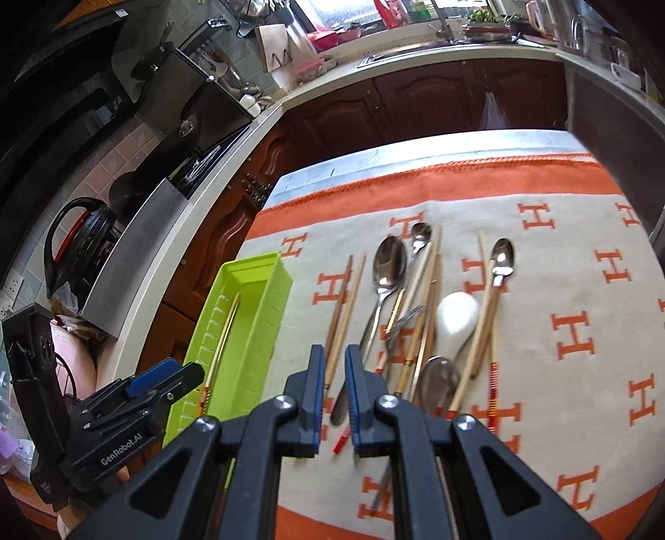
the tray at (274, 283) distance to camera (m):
0.30
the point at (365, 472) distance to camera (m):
0.18
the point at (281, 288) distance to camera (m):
0.32
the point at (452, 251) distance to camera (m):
0.26
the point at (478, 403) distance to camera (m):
0.17
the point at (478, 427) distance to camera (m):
0.06
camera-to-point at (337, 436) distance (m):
0.21
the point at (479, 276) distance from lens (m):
0.23
